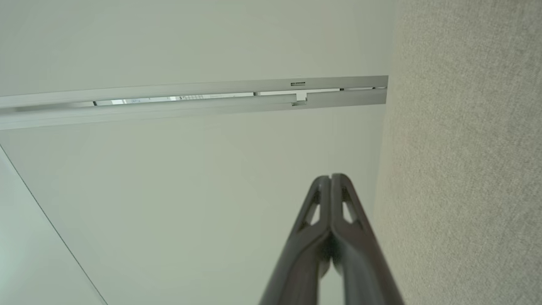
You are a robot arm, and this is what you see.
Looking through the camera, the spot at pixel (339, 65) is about 72.7 cm away.
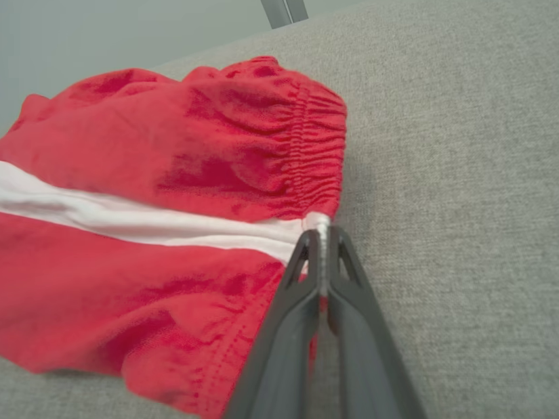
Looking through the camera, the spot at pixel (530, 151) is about 11.7 cm away.
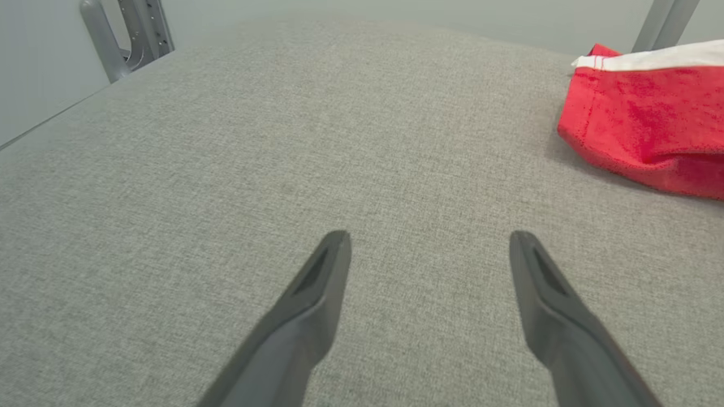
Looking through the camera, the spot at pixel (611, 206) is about 21.1 cm away.
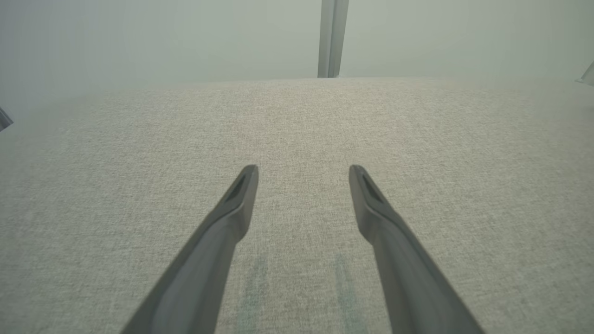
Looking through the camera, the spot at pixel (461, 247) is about 14.8 cm away.
